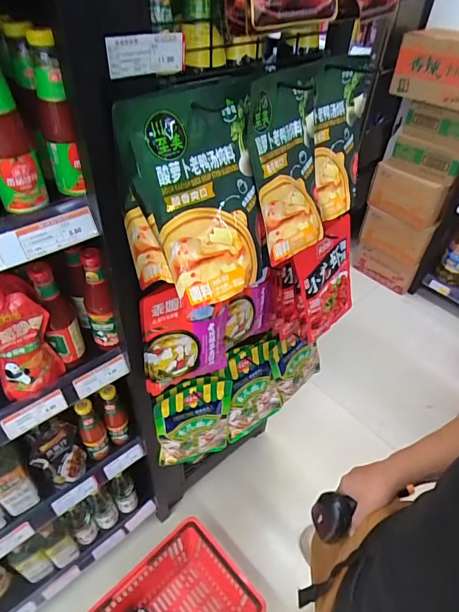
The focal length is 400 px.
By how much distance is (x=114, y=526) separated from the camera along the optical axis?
3.632 ft

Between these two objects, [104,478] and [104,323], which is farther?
[104,478]

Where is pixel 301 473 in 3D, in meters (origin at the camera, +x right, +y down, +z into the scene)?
(0.250, 0.582, 1.388)

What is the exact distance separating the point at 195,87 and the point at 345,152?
342mm

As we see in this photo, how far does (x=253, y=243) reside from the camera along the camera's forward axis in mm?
557

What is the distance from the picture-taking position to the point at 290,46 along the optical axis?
0.587 m

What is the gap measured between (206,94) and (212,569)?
45.08 inches

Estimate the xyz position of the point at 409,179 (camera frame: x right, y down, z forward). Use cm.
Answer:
(76.1, -53.7, 168.5)

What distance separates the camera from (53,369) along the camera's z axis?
64.9 centimetres

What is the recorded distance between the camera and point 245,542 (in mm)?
1242

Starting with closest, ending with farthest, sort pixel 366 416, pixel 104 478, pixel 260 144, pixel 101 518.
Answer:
pixel 260 144 < pixel 104 478 < pixel 101 518 < pixel 366 416

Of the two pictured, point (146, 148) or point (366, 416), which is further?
point (366, 416)

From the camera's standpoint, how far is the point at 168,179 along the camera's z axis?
46.6cm

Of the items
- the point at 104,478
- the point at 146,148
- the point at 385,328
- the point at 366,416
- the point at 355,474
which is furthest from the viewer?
the point at 385,328

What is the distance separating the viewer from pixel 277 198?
1.886 feet

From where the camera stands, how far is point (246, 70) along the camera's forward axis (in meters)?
0.536

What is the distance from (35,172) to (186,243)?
18.9 cm

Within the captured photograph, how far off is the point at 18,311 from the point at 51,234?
0.139m

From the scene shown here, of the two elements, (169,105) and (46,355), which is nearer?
(169,105)

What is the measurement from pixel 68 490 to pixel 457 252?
5.775 ft

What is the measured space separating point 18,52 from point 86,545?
1112mm

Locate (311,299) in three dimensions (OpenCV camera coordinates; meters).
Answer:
(0.173, -0.013, 0.846)

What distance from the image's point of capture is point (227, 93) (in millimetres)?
493
